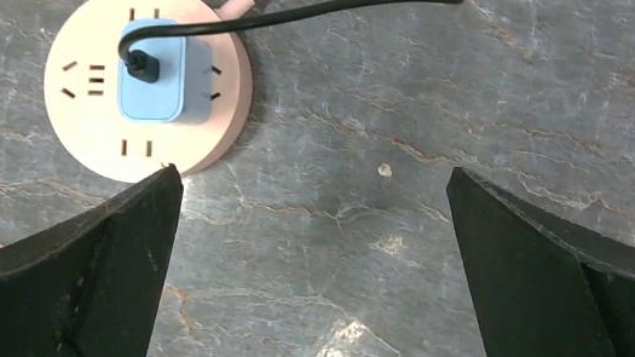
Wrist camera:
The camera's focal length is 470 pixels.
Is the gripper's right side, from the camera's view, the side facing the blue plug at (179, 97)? No.
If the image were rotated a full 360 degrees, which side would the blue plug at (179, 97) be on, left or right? Left.
